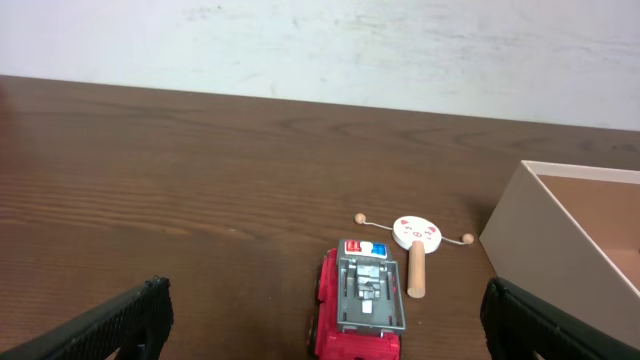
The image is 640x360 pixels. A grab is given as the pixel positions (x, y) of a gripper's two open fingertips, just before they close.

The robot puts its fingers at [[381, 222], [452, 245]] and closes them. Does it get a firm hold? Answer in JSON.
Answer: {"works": true}

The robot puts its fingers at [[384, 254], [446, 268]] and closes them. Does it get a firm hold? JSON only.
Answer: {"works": true}

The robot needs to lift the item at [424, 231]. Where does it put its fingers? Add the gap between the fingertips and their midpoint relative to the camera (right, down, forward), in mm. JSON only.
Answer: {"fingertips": [[384, 248], [434, 267]], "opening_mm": 50, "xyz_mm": [85, 75, 319]}

